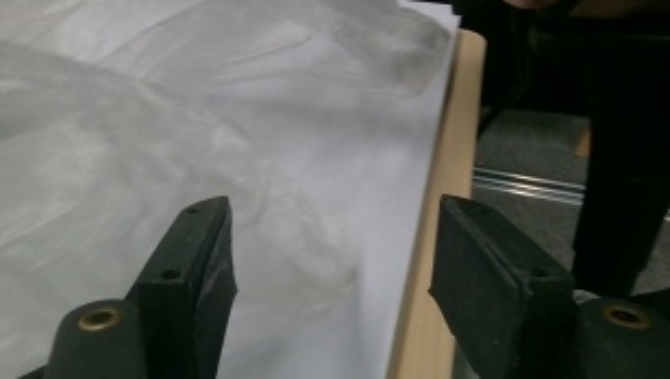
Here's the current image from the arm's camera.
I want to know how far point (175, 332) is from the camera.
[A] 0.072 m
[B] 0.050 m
[A]
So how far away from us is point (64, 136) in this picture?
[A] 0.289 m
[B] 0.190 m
[A]
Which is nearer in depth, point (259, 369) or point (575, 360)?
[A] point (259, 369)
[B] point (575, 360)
[B]
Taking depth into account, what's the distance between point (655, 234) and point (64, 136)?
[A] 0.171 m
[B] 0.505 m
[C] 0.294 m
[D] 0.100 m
[B]
